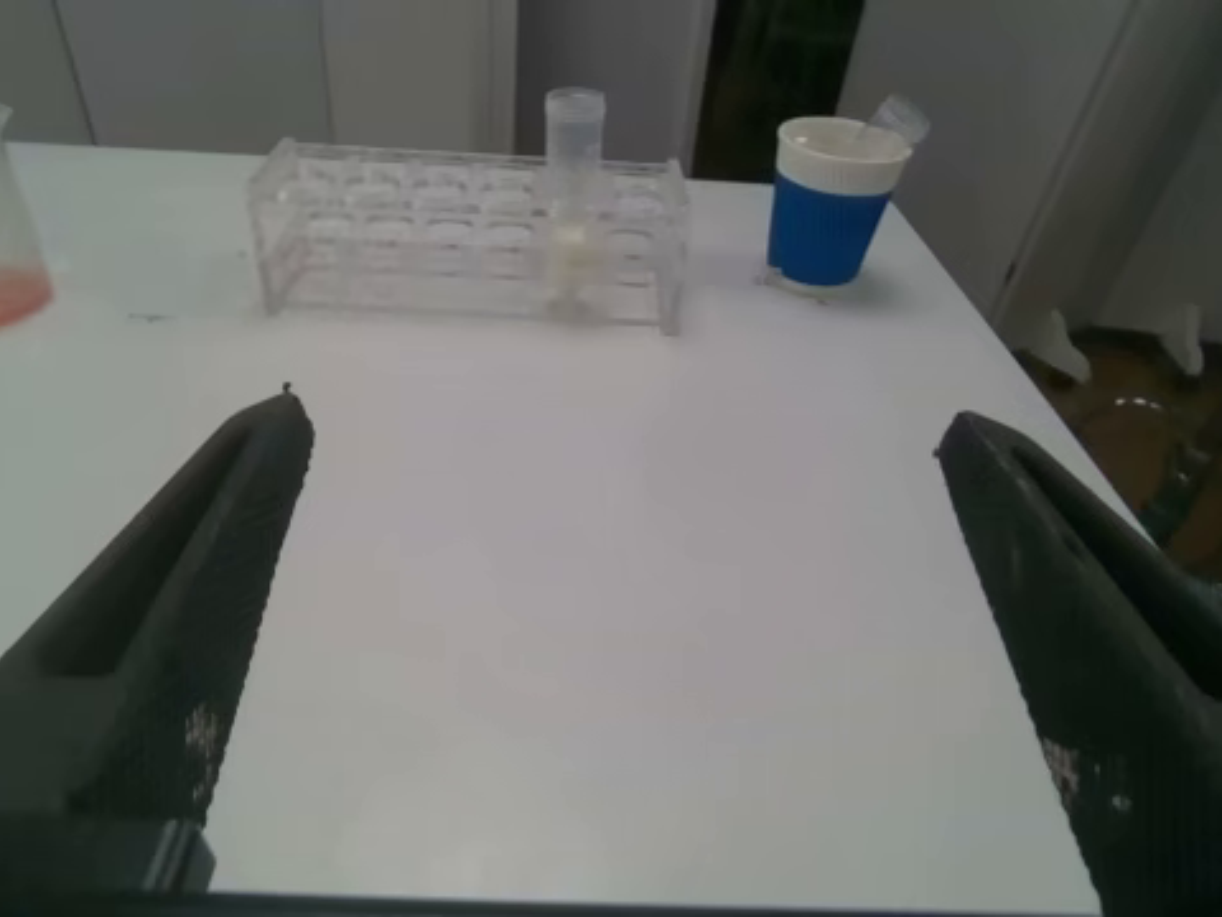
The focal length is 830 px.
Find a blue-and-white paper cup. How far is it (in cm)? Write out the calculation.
Pixel: (843, 161)
Edge pixels: (831, 286), (847, 121)
Size in pixels = √((847 - 831)² + (286 - 121)²) = 166 px
Physical size ≈ 10.0 cm
Distance = focal length × physical size / size in pixels = 830 × 10.0 / 166 = 50.0 cm
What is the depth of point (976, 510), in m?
0.113
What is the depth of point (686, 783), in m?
0.269
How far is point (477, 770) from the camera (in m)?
0.269
